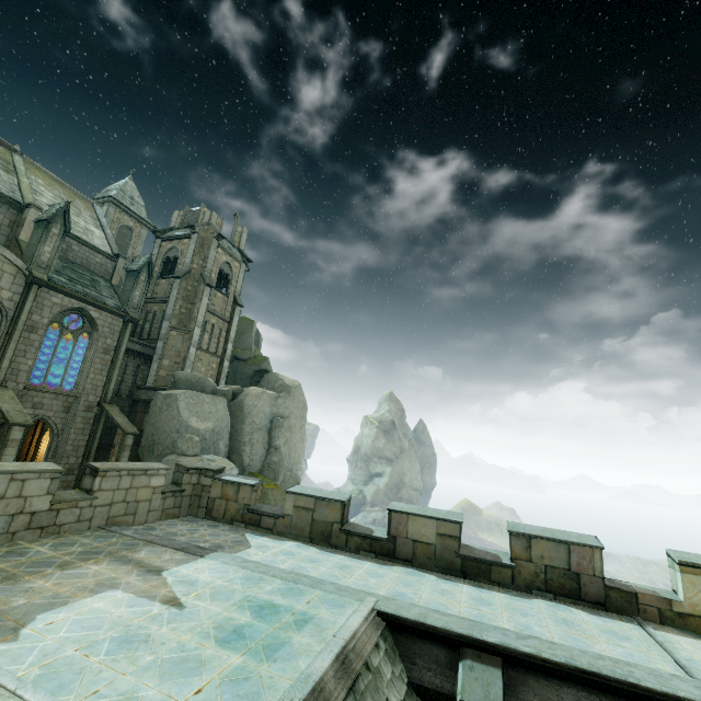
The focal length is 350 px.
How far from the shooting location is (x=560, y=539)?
9.65 m

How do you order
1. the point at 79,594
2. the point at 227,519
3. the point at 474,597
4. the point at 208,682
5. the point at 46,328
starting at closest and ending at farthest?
the point at 208,682 → the point at 79,594 → the point at 474,597 → the point at 227,519 → the point at 46,328

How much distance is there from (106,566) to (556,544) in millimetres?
11303

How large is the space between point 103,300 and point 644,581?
100 m

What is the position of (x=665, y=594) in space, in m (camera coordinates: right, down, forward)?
(7.98, 6.18, 8.88)

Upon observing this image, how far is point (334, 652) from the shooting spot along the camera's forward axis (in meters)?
5.54

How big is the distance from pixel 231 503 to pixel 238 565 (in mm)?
4943

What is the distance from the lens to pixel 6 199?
21375 mm

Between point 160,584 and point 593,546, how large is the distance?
10.7m

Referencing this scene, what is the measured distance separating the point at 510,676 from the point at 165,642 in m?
6.08

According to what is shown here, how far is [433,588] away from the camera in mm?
9156

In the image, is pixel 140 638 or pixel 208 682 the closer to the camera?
pixel 208 682

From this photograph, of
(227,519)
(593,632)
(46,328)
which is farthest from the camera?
(46,328)

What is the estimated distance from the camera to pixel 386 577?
9547 mm

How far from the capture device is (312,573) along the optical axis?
9.23 metres

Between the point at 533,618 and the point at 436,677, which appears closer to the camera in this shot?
the point at 436,677

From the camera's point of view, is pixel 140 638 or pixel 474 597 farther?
pixel 474 597

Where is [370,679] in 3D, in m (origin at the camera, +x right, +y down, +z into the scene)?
(0.34, 5.51, 5.87)

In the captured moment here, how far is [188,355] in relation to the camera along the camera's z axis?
27.7 m

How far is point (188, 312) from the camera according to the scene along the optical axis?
94.5 ft

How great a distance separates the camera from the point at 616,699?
5.93 meters

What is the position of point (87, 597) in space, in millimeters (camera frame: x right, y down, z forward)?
(-4800, 4501, 6387)

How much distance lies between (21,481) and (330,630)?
838 cm
